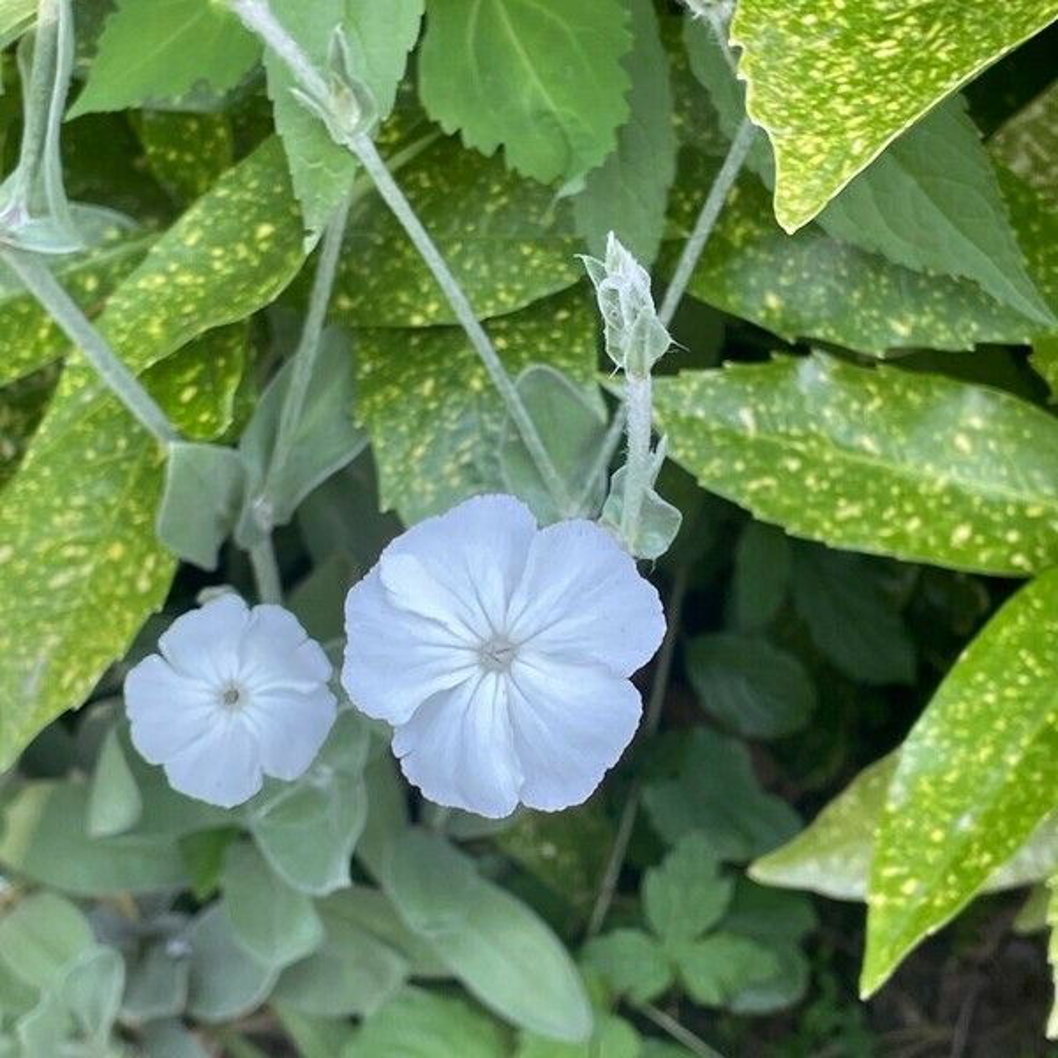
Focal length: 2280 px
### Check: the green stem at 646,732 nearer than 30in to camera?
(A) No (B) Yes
B

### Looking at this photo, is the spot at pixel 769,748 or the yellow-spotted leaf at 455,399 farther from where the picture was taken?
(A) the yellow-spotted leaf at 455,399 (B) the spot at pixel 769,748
B

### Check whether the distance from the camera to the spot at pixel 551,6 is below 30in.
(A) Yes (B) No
A

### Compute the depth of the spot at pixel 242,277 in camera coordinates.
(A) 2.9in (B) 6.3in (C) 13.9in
C

